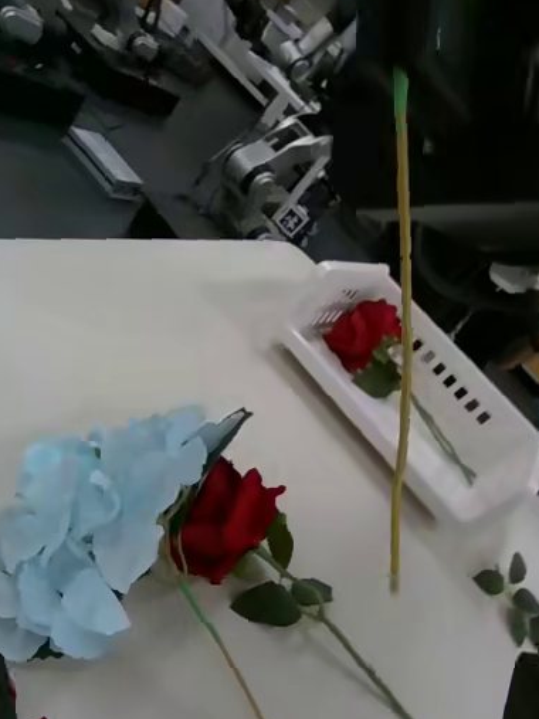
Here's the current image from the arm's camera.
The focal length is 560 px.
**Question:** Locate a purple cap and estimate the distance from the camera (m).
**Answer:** not in frame

**Question:** Need depth of the white table seen at column 95, row 324 from the camera.
**Answer:** 0.517 m

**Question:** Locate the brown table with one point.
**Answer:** brown table not found

**Question:** The spot at pixel column 256, row 299 is how far from the camera?
**Answer:** 0.791 m

